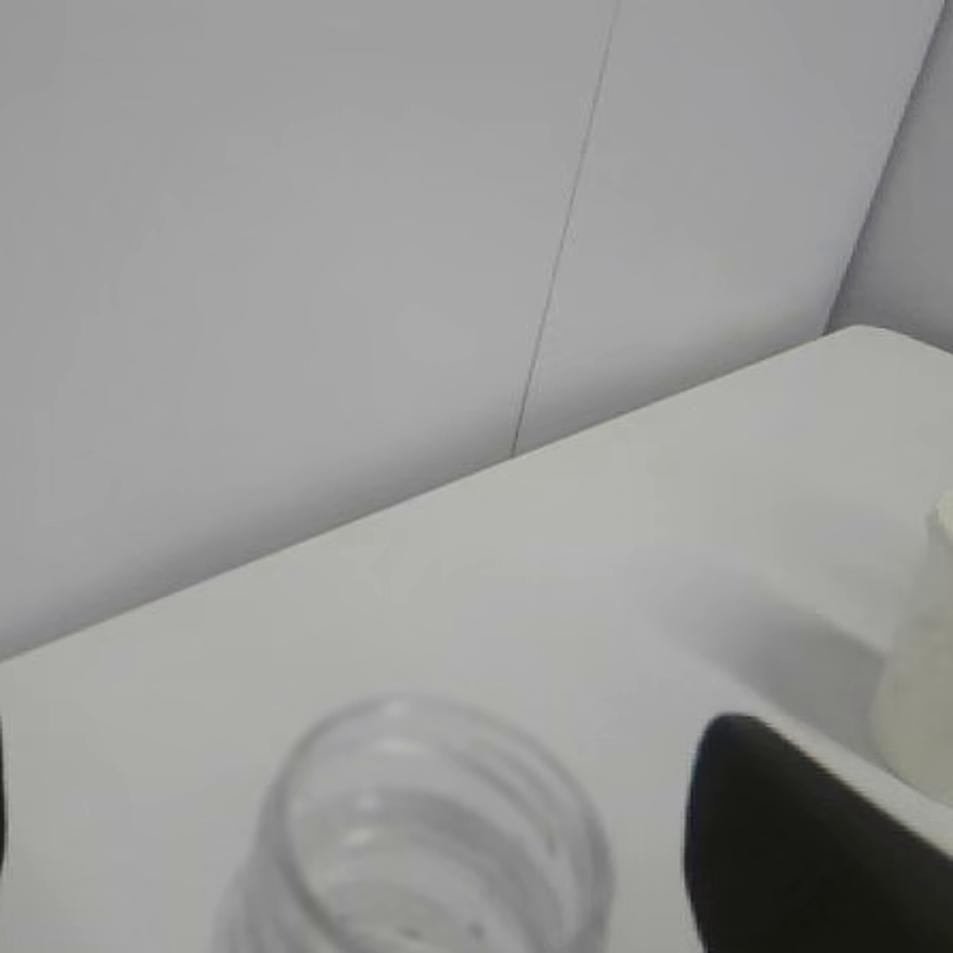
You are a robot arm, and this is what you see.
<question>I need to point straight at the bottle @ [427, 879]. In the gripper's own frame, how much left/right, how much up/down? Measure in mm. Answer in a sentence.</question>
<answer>The in-plane displacement from the gripper axis to the bottle @ [427, 879] amounts to 21 mm right and 135 mm down.</answer>
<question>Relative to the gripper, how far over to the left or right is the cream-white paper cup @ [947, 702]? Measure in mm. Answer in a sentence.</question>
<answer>The arm's lateral step to align the jaws with the cream-white paper cup @ [947, 702] is 187 mm right.</answer>
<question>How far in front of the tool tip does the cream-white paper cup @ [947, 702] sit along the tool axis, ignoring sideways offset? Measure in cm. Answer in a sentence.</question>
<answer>The along-axis distance from the fingertips to the cream-white paper cup @ [947, 702] works out to 18.4 cm.</answer>
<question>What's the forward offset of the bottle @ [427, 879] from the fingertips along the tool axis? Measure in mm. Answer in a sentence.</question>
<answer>Along where the gripper points, the separation between its tips and the bottle @ [427, 879] is 129 mm.</answer>
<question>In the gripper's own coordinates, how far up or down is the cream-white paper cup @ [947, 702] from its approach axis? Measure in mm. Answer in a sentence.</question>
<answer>For the arm to point straight at the cream-white paper cup @ [947, 702], its up/down shift in the gripper's frame is 113 mm down.</answer>
